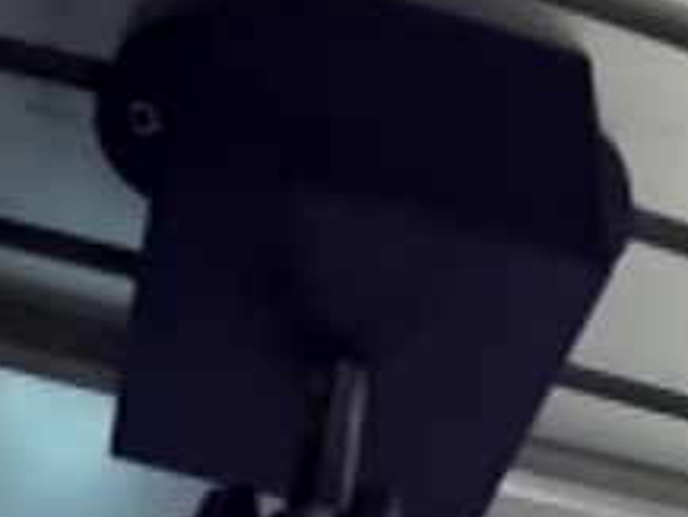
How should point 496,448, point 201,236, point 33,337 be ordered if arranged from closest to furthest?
point 201,236 → point 496,448 → point 33,337

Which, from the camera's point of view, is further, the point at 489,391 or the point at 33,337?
the point at 33,337

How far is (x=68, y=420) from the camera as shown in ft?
1.026

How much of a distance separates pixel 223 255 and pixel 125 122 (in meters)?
0.068

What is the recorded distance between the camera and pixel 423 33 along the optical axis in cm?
23.3

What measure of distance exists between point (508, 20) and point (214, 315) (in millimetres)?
87

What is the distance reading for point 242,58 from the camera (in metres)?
0.212

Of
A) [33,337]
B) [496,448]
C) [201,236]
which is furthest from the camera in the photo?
[33,337]

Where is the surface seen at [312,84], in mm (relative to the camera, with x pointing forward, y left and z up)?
(211, 6, 30)

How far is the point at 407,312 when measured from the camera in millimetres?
202

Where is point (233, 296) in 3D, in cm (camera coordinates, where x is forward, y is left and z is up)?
(20.4, 1.9, -0.6)

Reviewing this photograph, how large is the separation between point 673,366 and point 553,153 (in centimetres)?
10.4

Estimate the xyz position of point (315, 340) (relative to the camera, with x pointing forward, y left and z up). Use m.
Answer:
(0.209, 0.005, -0.014)

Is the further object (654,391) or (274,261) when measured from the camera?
(654,391)

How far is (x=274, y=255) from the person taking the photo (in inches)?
7.81

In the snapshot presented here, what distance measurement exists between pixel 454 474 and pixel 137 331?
0.065m

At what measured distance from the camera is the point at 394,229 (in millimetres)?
193

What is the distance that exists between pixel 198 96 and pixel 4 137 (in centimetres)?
9.2

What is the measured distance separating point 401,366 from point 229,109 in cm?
5.3

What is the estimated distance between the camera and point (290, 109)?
0.671ft

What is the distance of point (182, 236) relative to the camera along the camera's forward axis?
0.197 metres

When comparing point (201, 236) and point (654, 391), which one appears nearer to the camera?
point (201, 236)

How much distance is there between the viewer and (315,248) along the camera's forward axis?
197 millimetres
